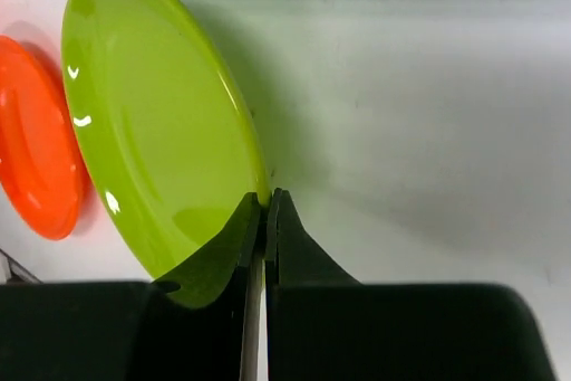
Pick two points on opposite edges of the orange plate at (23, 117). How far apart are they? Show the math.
Actual span ≈ 15.1 cm
Edge pixels: (0, 35), (58, 238)
Span in the image = √((58 − 0)² + (238 − 35)²) = 211 px
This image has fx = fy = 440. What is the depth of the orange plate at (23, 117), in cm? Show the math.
Distance = focal length × actual span ÷ span in the image = 440 × 15.1 ÷ 211 = 31.5 cm
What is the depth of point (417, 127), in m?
0.146
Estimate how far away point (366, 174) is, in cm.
16.3
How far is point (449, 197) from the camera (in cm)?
14.5
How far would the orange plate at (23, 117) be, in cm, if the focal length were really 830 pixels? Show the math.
Distance = focal length × actual span ÷ span in the image = 830 × 15.1 ÷ 211 = 59.4 cm
